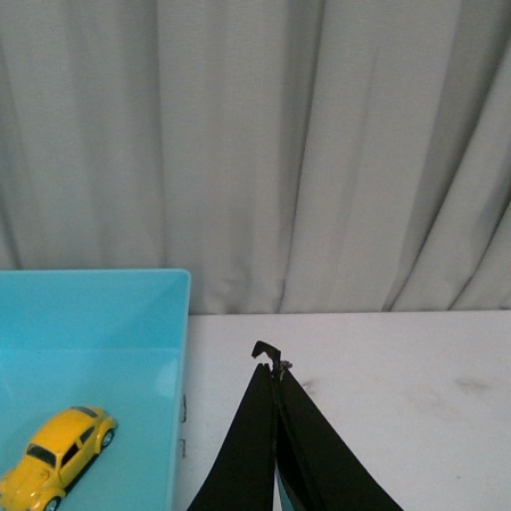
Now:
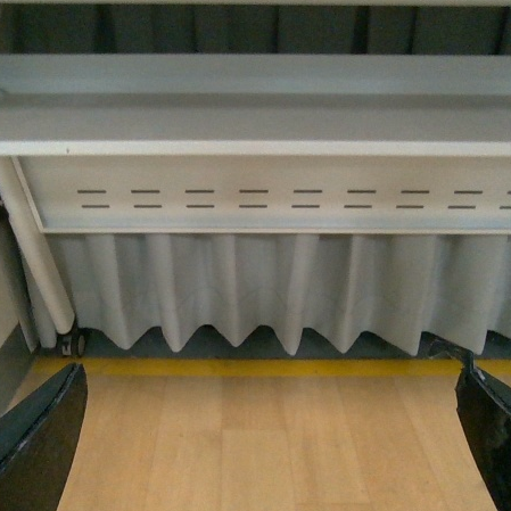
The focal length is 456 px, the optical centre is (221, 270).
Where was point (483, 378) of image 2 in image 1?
on the gripper
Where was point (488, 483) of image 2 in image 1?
on the gripper
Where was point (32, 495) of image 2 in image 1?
on the gripper
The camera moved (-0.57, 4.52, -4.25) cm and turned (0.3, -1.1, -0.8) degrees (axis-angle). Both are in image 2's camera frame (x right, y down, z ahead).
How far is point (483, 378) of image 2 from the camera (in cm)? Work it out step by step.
In image 1: it moves with the camera, so can't triangulate
Estimated depth: about 9.0 cm
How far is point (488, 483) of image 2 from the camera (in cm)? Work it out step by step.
In image 1: it moves with the camera, so can't triangulate
Estimated depth: about 8.7 cm
